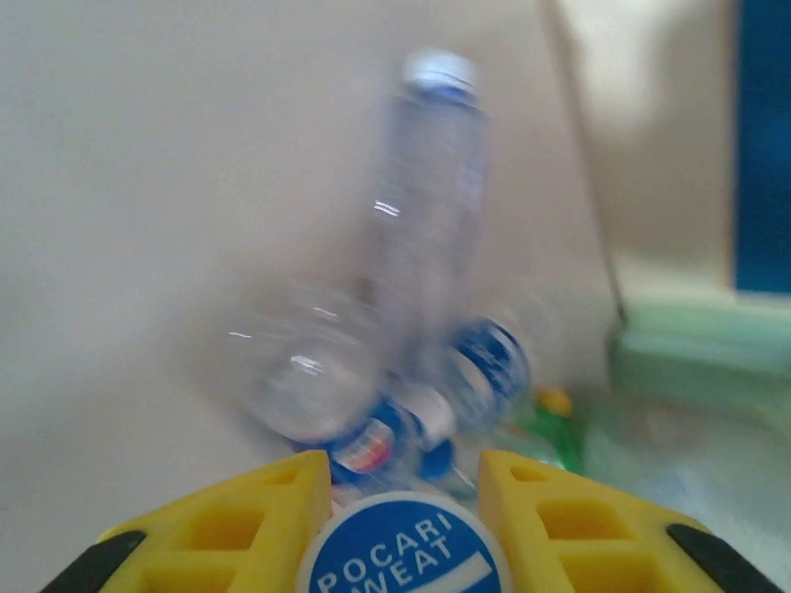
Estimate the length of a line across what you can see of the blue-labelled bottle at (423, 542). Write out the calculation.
True span ~ 2.2 cm
Edges: (314, 542), (488, 542)
Span in pixels = 488 - 314 = 174 px
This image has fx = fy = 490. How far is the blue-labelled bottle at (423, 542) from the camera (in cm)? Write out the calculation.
Depth = focal length * true span / span in pixels = 490 * 2.2 / 174 = 6.2 cm
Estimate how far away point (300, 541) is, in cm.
6.3
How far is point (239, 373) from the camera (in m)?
0.23
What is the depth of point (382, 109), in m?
0.28
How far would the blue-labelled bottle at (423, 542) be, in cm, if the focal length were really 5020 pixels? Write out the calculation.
Depth = focal length * true span / span in pixels = 5020 * 2.2 / 174 = 63.5 cm
